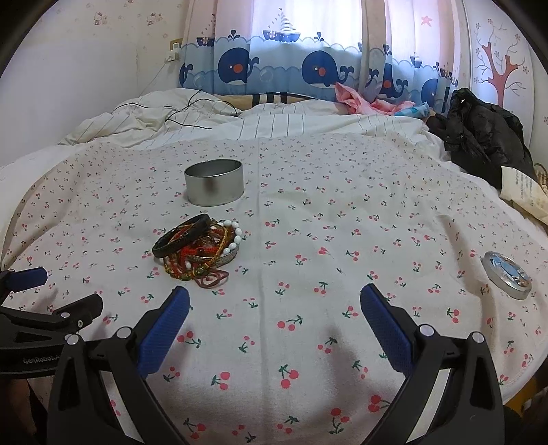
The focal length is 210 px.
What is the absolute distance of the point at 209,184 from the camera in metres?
0.29

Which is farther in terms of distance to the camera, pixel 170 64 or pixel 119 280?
pixel 170 64

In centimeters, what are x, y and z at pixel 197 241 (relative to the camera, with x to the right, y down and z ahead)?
(-8.5, 1.3, 22.0)

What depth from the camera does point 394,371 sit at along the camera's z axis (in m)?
0.10

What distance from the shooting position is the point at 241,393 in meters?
0.10

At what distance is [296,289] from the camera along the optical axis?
17.5 centimetres

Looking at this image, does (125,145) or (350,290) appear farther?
(125,145)

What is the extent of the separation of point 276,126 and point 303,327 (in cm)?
70.4

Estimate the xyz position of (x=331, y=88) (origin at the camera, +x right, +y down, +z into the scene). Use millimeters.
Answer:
(317, -800, 968)

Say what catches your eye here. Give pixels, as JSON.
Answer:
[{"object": "paper bag", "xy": [524, 195]}, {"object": "black jacket", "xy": [480, 134]}]

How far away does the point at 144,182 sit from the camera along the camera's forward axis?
1.256 ft

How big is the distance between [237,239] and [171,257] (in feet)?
0.25

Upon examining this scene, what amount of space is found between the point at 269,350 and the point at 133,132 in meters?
0.94

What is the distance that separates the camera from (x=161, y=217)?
281 millimetres

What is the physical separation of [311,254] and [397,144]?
0.62 metres

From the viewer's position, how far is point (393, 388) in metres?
0.09

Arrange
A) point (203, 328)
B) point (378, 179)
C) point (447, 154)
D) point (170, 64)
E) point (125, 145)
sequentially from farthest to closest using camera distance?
point (170, 64) → point (125, 145) → point (447, 154) → point (378, 179) → point (203, 328)

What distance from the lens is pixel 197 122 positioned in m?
0.78
